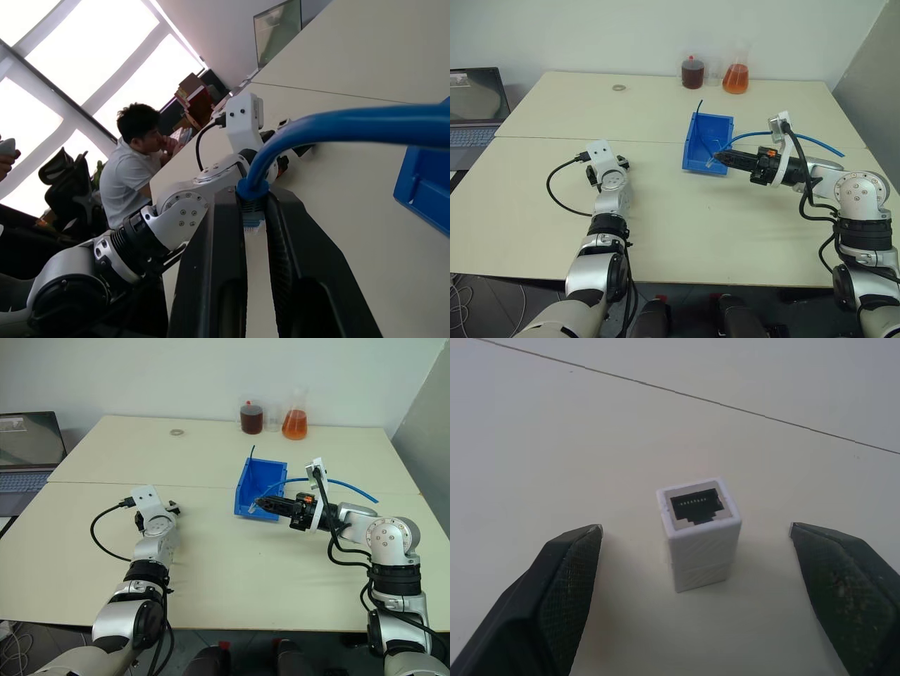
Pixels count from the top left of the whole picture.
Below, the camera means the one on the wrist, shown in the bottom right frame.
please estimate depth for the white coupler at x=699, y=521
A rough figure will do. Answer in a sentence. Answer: From where the picture was taken, the white coupler at x=699, y=521 is about 8 cm away.
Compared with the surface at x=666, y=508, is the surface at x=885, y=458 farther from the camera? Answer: yes
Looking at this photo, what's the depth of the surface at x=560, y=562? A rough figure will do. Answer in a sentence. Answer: The surface at x=560, y=562 appears at a camera distance of 7 cm.
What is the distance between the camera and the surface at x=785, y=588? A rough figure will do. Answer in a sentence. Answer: The picture puts the surface at x=785, y=588 at a depth of 9 cm.
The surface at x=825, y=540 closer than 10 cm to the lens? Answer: yes
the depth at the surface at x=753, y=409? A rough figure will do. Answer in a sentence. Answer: Along the camera's viewing axis, the surface at x=753, y=409 is 15 cm out.
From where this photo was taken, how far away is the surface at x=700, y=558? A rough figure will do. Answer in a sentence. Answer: The picture puts the surface at x=700, y=558 at a depth of 8 cm.
